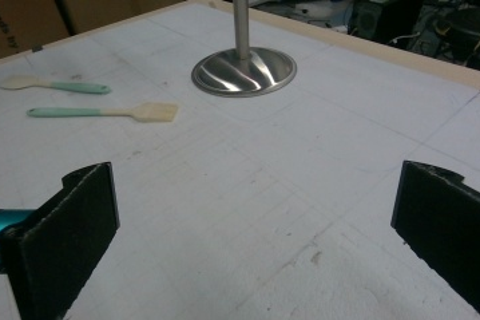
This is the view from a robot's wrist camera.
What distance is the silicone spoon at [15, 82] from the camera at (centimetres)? around 46.0 centimetres
